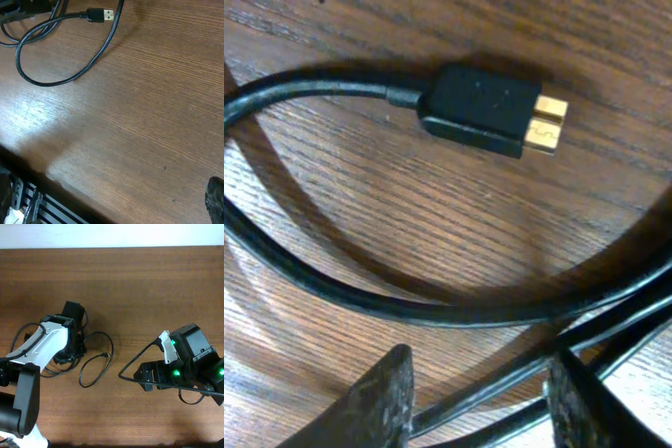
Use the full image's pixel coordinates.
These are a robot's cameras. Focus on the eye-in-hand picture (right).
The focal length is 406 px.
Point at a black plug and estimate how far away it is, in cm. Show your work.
Location: (492, 110)
Opposite edges: (424, 94), (561, 129)
Apparent span = √((561 − 424)² + (129 − 94)²) = 141 px
Physical span ≈ 2.7 cm
Distance from the camera = focal length × physical span / apparent span = 406 × 2.7 / 141 = 7.8 cm
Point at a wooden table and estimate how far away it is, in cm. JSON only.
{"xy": [651, 150], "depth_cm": 8.9}
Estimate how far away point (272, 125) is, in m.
0.09
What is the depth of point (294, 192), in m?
0.10
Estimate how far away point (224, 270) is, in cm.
10.9
